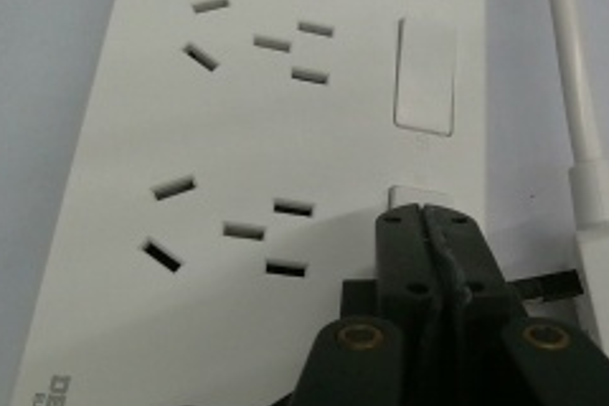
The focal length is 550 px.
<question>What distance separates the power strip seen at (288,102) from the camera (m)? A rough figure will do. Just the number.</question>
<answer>0.12</answer>
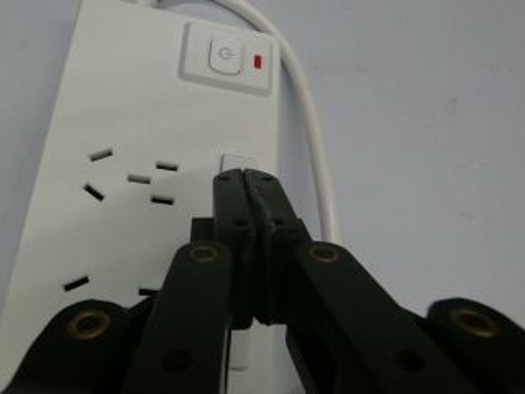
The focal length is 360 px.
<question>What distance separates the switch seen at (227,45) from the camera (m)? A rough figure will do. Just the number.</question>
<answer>0.15</answer>
